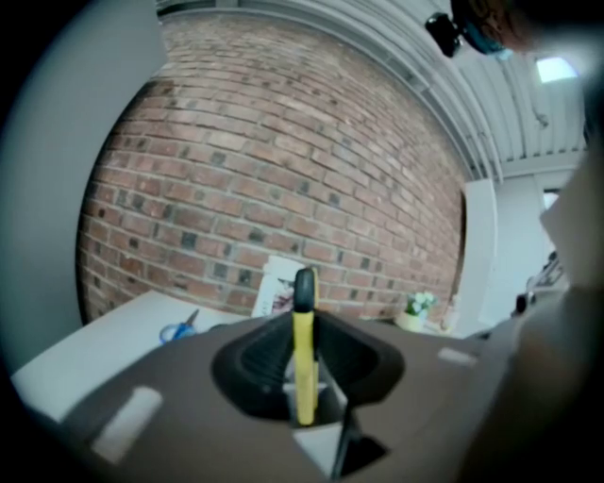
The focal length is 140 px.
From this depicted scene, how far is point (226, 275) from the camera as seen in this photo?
339mm

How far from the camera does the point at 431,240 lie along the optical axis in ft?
2.096

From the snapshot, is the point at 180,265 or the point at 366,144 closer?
the point at 180,265

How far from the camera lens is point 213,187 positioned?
1.049ft

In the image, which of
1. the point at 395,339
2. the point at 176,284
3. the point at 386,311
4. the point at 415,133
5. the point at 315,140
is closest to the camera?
the point at 395,339

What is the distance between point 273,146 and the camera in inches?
14.23

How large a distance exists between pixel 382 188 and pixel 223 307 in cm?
67.3

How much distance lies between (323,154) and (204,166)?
352 mm

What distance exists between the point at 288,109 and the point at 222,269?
1.745ft

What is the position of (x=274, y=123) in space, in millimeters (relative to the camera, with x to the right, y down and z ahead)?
(-88, -364, 357)

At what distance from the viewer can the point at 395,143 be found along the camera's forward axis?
52.9cm

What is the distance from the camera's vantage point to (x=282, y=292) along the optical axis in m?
0.246

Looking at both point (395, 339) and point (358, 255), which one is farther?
point (358, 255)

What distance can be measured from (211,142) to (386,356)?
501 mm

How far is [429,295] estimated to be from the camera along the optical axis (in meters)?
0.388

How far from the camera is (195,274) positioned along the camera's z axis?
313 mm

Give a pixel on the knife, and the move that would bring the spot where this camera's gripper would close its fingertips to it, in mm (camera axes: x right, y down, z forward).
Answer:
[304,363], offset (-7, 45, -16)

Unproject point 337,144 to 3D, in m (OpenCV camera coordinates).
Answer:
(0.119, -0.334, 0.426)
